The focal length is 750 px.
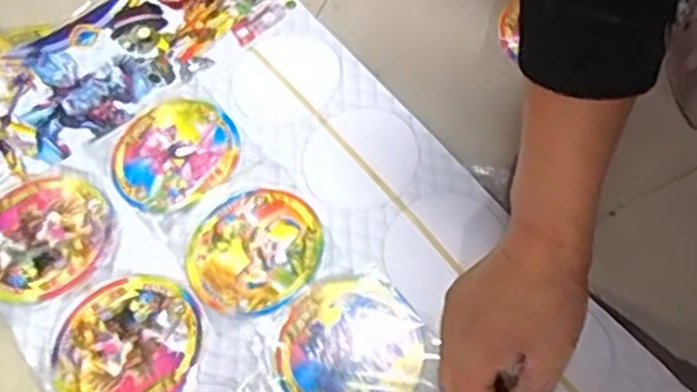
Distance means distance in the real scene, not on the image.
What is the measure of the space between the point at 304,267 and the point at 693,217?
0.939 ft

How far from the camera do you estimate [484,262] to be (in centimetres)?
44.0

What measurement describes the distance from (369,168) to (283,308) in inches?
4.77

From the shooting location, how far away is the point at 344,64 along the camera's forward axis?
613 mm

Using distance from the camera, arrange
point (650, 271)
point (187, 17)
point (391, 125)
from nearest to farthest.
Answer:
point (650, 271)
point (391, 125)
point (187, 17)

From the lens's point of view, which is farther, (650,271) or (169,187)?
(169,187)

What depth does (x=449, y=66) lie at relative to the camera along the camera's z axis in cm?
60.3

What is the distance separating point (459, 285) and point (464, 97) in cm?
19.3

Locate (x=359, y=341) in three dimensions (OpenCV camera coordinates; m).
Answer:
(0.009, 0.097, 0.511)

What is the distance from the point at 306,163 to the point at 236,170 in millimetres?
55

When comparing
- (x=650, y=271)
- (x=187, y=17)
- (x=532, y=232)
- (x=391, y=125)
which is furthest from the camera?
(x=187, y=17)

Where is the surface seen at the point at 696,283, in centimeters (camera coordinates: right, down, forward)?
(24.7, 6.3, 50.4)

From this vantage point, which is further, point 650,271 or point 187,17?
point 187,17

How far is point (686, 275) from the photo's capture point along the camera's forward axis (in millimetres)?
509

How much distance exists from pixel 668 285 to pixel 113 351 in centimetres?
38.5

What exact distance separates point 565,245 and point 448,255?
15.1 cm

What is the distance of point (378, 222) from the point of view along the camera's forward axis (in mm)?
548

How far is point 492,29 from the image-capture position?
611 millimetres

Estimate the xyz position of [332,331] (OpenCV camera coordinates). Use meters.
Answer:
(-0.009, 0.091, 0.514)

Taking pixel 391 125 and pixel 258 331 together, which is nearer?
pixel 258 331

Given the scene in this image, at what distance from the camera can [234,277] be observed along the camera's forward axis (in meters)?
0.545

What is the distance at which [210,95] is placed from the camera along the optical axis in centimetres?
62.2

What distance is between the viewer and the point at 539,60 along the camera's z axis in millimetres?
375
